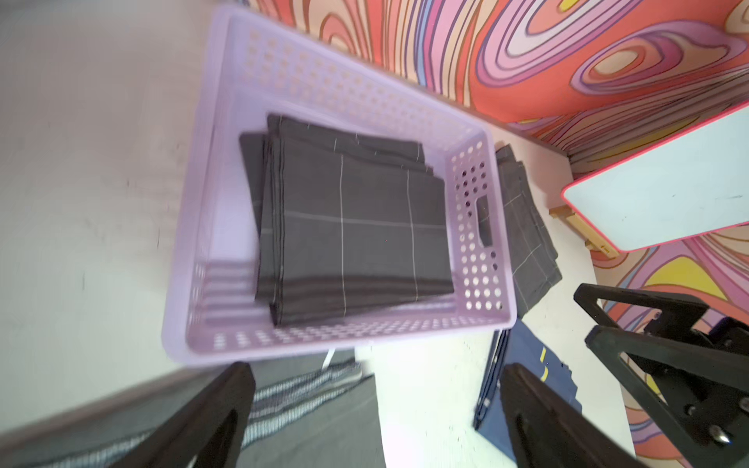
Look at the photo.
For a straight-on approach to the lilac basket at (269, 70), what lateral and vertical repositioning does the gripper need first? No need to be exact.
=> 11 centimeters to the left and 10 centimeters up
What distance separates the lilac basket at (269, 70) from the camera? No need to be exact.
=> 26 centimeters
